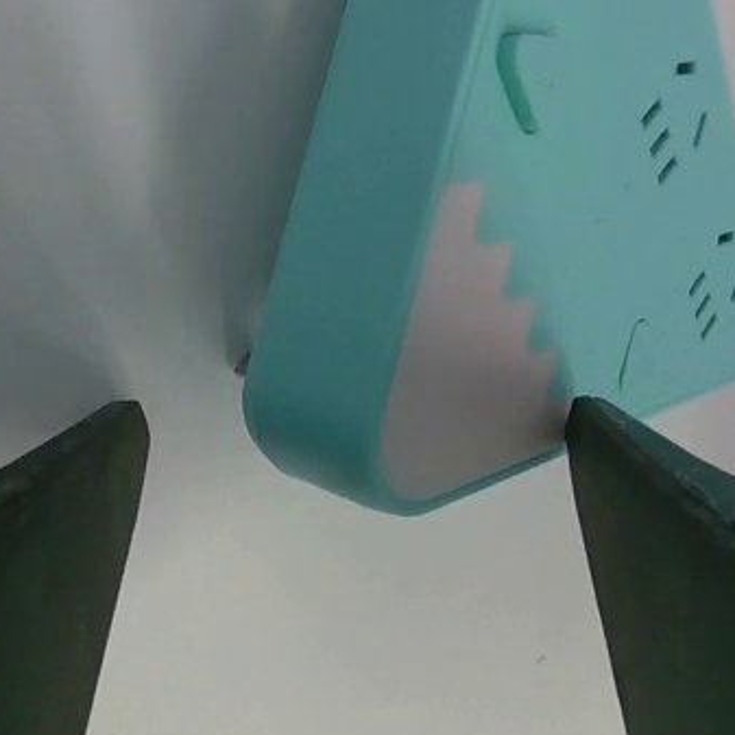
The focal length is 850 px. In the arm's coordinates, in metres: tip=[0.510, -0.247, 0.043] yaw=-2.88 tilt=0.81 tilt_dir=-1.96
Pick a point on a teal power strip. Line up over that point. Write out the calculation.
Teal power strip: at (522, 236)
Where the gripper would land: (352, 421)
Offset right in the picture ≈ 0.019 m
Offset up in the picture ≈ 0.034 m
Picture right, in the arm's axes = (cos(yaw), sin(yaw)) = (cos(-2.88), sin(-2.88)) = (-0.966, -0.259)
Picture up, in the arm's axes = (-sin(yaw), cos(yaw)) = (0.259, -0.966)
Move = offset right × picture right + offset up × picture up = 0.019 × (-0.966, -0.259) + 0.034 × (0.259, -0.966) = (-0.010, -0.038) m
New position = tip + move = (0.510, -0.247) + (-0.010, -0.038) = (0.500, -0.285) m
Length of the move = √((-0.010)² + (-0.038)²) = 0.039 m
Lined up already (within 0.02 m)? 0.039 ≥ 0.02, so no
